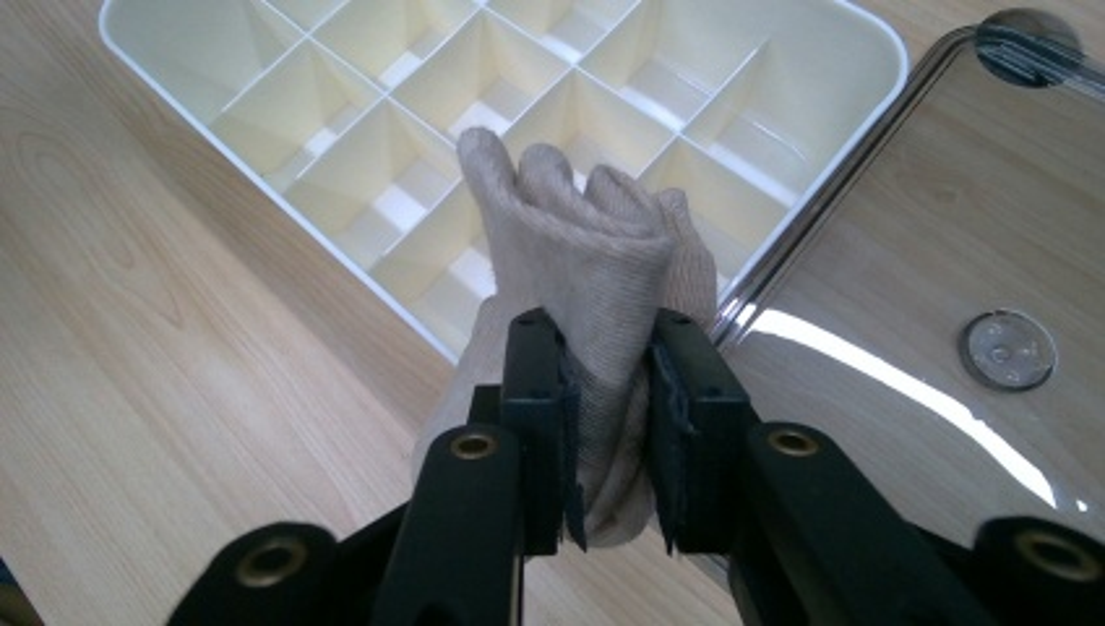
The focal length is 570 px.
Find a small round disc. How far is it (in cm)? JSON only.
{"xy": [1007, 353], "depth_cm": 24.1}
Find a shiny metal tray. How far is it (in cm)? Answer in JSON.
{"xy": [916, 220], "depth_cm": 26.4}
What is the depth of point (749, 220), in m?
0.245
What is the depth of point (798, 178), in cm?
27.1
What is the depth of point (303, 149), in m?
0.308
